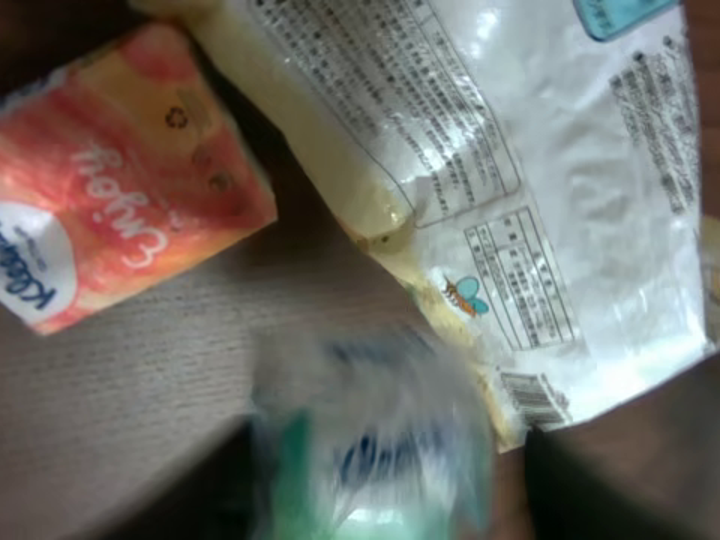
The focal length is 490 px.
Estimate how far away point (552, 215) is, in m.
0.125
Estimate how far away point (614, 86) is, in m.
0.110
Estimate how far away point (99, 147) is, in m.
0.110
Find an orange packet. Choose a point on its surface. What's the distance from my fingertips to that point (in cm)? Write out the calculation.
Where the fingertips would meet: pixel (379, 443), depth ≈ 9.5 cm
Orange packet: pixel (86, 185), depth ≈ 11.0 cm
Forward = object depth - fingertip depth = 11.0 - 9.5 = 1.5 cm
Right of the fingertips ≈ -6.7 cm
Down from the fingertips ≈ -5.3 cm
Total distance = sqrt(forward^2 + right^2 + down^2) = sqrt(1.5^2 + (-6.7)^2 + (-5.3)^2) = 8.7 cm
